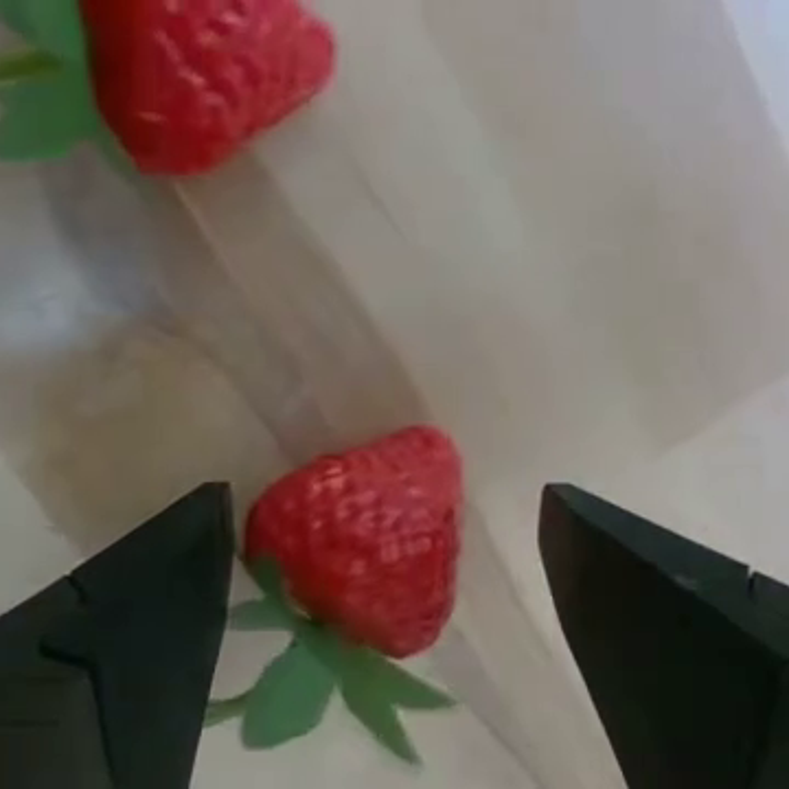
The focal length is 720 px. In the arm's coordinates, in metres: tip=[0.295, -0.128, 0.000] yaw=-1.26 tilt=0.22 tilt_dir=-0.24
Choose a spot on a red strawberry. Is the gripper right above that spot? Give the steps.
Red strawberry: at (362, 538)
Going straight down, the gripper lands at: (408, 514)
Gap right in the image ≈ -0.009 m
Gap up in the image ≈ 0.000 m
Image right, in the arm's axes = (cos(yaw), sin(yaw)) = (cos(-1.26), sin(-1.26)) = (0.306, -0.952)
Image up, in the arm's axes = (-sin(yaw), cos(yaw)) = (0.952, 0.306)
Move = gap right · image right + gap up · image up = -0.009 · (0.306, -0.952) + 0.000 · (0.952, 0.306) = (-0.003, 0.009) m
New position = tip + move = (0.295, -0.128) + (-0.003, 0.009) = (0.292, -0.119) m
Distance to move = √((-0.003)² + 0.009²) = 0.009 m
Lined up (within 0.02 m)? 0.009 < 0.02, so yes
